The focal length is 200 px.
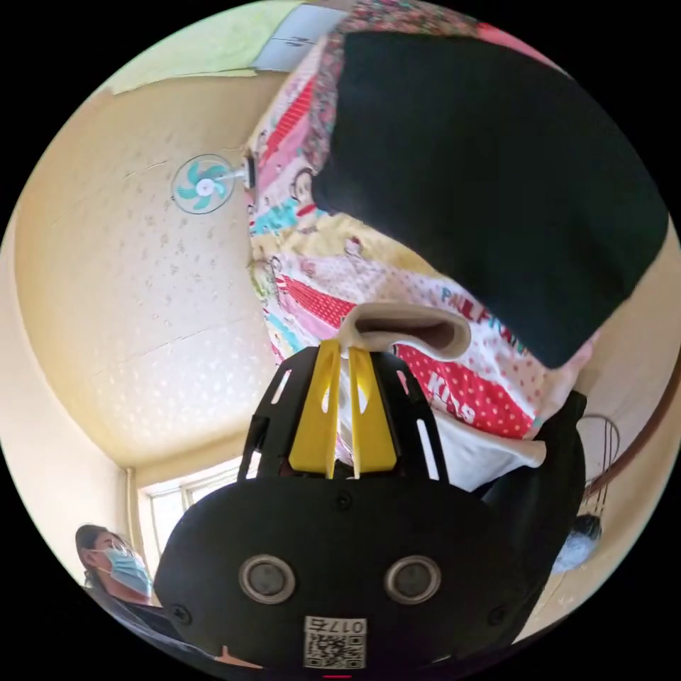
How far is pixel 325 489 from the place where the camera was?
0.153 feet

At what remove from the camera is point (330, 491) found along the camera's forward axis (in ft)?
0.15
